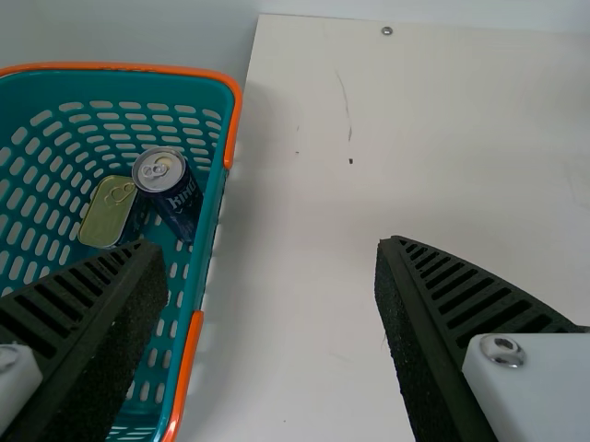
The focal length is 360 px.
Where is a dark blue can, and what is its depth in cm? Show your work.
Location: (162, 177)
Opposite edges: (156, 206), (192, 176)
Size in the image = √((192 - 156)² + (206 - 176)²) = 47 px
Real size ≈ 4.9 cm
Distance from the camera = focal length · real size / size in the image = 360 · 4.9 / 47 = 37.5 cm
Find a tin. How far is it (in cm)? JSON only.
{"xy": [117, 209], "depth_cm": 45.3}
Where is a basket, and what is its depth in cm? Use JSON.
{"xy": [78, 120], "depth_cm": 44.0}
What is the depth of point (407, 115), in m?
0.409
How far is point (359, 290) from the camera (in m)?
0.328
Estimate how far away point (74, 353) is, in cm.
7.2
